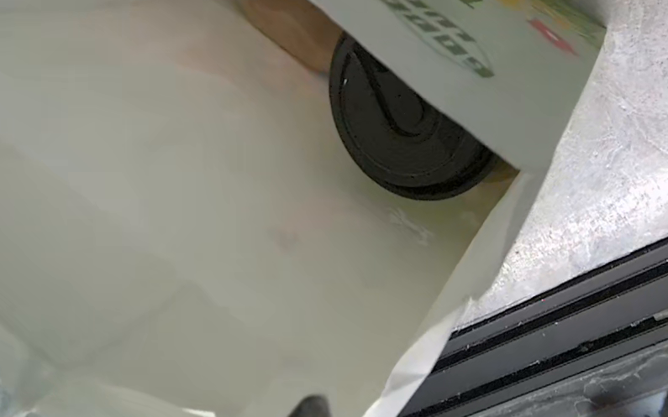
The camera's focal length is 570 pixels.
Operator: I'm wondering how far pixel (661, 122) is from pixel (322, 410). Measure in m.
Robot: I get 0.288 meters.
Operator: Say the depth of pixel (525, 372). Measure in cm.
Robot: It's roughly 41.1 centimeters from the lens.
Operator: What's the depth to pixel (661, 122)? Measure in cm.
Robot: Around 30.0 centimeters.
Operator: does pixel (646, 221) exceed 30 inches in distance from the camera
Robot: No.
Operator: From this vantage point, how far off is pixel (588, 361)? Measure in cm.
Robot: Around 37.9 centimeters.
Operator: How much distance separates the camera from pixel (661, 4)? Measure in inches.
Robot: 10.9 inches, roughly.
